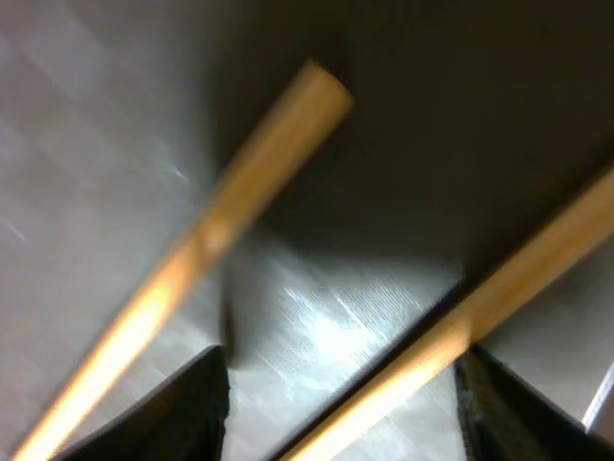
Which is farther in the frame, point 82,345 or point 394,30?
point 82,345

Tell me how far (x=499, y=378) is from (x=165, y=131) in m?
0.076

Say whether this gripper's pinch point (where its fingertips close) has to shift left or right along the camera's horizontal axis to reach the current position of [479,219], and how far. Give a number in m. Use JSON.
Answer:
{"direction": "right", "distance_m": 0.027}

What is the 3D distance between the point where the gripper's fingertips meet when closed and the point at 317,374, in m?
0.006

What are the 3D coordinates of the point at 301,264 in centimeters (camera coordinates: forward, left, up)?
(8.7, 0.1, -0.7)

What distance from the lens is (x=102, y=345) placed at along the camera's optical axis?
104 mm

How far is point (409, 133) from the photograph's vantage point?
7.3 centimetres

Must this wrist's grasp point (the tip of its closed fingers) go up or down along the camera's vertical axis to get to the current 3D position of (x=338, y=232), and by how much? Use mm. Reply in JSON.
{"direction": "up", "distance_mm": 34}

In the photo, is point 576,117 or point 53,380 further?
point 53,380

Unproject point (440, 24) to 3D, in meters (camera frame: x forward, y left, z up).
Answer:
(0.066, -0.022, 0.033)

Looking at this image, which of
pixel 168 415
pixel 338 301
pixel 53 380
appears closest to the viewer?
pixel 168 415

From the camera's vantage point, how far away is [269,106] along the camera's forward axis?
7.5cm

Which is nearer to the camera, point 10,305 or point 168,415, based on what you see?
point 168,415

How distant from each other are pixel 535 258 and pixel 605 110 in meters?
0.029

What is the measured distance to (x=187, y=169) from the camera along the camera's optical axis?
0.269 feet

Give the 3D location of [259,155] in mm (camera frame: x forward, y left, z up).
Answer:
(79, 9, 14)

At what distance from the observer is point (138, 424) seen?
64 millimetres

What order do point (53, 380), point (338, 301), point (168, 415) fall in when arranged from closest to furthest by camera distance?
1. point (168, 415)
2. point (338, 301)
3. point (53, 380)

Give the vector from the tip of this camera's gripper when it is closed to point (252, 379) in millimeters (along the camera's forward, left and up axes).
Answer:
(7, 19, -2)

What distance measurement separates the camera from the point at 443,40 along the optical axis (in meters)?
0.066

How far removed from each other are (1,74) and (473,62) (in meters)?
0.084

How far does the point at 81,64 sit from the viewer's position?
0.076 metres

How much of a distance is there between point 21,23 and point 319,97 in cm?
5.3

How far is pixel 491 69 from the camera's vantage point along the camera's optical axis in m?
0.067

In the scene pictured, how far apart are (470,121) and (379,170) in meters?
0.018

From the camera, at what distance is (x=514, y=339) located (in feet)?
0.289
